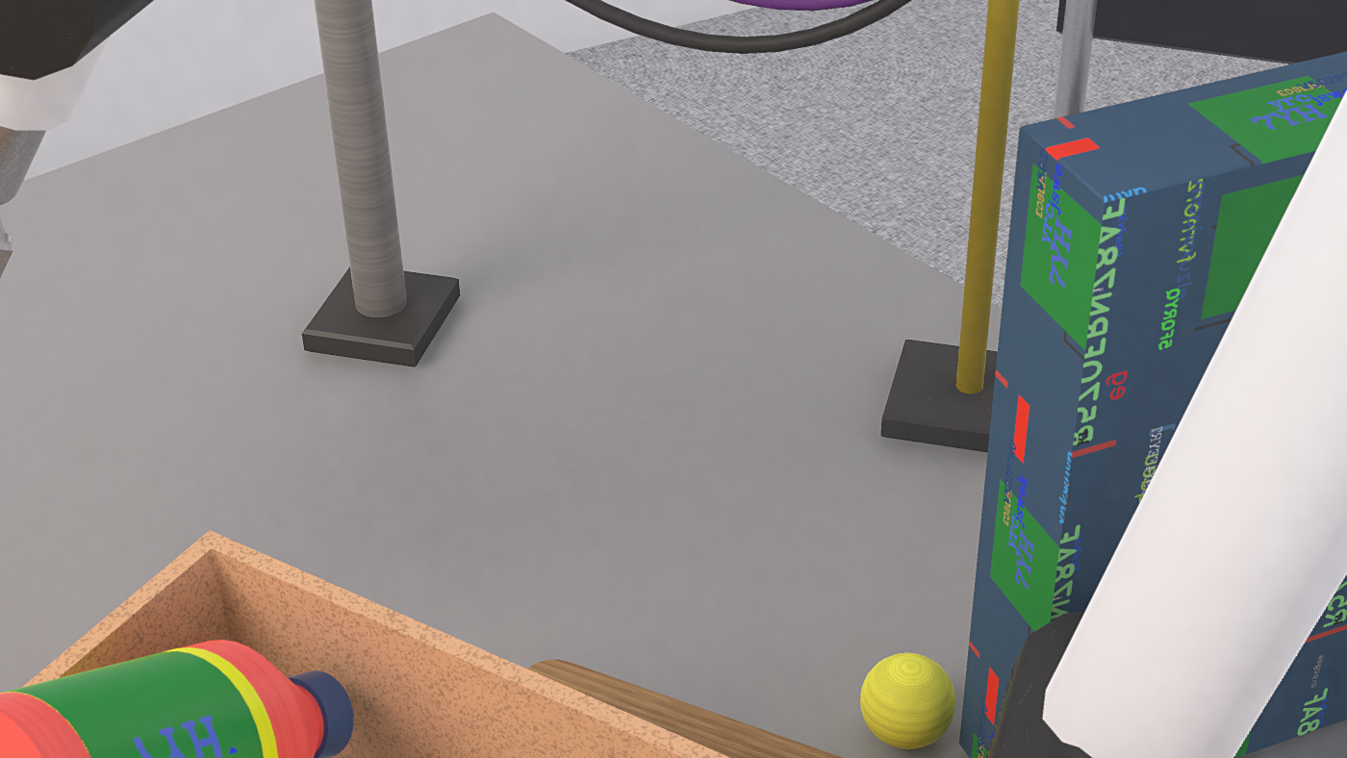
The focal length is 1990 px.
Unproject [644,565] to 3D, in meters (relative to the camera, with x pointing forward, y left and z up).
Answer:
(0.937, 0.014, -0.088)

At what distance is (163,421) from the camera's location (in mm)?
1033

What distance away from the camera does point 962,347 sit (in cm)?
100.3

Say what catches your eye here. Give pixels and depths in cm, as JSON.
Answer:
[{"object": "ball", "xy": [907, 700], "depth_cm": 81.7}]

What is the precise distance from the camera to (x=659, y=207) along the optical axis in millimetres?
1195

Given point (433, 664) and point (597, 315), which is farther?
point (597, 315)

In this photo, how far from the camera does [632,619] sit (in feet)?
2.979

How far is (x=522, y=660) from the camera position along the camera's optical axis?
2.913ft

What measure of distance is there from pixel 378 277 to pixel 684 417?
7.21 inches

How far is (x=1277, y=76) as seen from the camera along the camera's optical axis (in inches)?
27.06

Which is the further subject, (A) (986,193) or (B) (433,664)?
(A) (986,193)

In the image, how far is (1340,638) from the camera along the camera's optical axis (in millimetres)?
811

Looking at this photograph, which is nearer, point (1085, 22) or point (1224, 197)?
point (1224, 197)

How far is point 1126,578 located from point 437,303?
0.558m

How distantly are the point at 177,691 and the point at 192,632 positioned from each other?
10.4 cm

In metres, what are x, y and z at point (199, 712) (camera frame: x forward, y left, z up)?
(0.594, 0.141, -0.099)

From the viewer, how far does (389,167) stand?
3.401 feet

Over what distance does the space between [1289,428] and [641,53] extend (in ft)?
9.357
